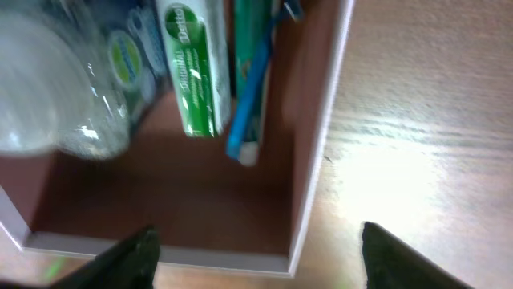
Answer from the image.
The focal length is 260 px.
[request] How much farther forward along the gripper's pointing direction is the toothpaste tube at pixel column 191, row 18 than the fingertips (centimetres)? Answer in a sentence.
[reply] The forward offset of the toothpaste tube at pixel column 191, row 18 from the gripper's fingertips along the gripper's axis is 6.4 cm.
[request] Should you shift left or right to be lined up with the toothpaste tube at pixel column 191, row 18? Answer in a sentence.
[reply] Aligning the TCP with the toothpaste tube at pixel column 191, row 18 requires a shift to the left.
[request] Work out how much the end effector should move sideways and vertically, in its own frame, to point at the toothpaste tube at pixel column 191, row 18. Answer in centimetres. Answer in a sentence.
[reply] The gripper should go 3.0 cm to the left and 7.4 cm up.
